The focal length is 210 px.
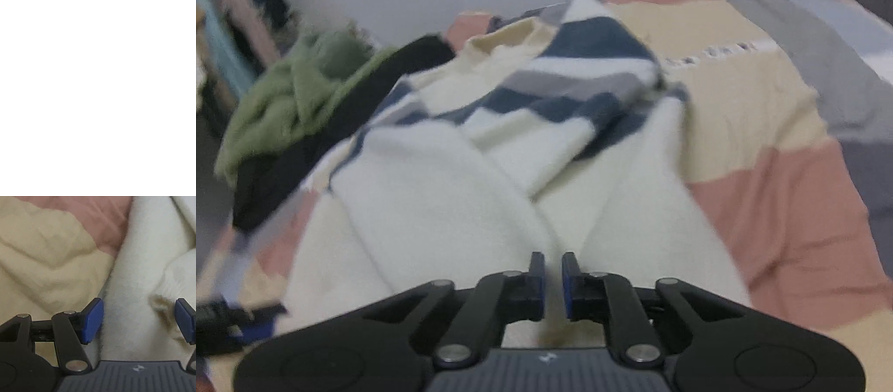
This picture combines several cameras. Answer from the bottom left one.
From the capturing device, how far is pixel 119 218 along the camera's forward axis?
0.793 feet

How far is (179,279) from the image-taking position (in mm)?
211

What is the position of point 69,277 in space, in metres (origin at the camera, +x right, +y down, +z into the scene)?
(-0.027, -0.015, 0.194)

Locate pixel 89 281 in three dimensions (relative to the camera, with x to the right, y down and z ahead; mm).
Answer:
(-8, -12, 207)

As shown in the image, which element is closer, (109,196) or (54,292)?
(54,292)

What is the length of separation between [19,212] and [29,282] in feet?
0.215

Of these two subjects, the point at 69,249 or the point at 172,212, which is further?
the point at 172,212

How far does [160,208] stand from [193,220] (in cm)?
5.0

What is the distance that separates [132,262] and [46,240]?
0.085 meters

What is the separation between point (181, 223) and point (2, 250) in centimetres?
21.6

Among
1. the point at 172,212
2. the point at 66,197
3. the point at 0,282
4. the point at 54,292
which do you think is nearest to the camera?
the point at 0,282

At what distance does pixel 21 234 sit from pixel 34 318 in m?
0.071

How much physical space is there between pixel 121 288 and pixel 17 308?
0.097 meters

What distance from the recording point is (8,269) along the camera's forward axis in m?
0.158

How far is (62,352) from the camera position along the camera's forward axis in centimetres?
7.6

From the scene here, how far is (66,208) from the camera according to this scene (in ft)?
0.670

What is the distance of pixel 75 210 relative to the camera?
0.209m

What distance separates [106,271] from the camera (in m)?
0.222

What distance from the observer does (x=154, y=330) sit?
18.0cm

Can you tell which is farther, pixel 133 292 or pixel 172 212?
pixel 172 212

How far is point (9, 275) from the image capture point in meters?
0.161

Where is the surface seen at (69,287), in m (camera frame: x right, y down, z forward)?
(-0.026, -0.006, 0.192)

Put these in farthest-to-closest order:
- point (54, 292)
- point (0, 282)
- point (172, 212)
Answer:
point (172, 212) > point (54, 292) > point (0, 282)
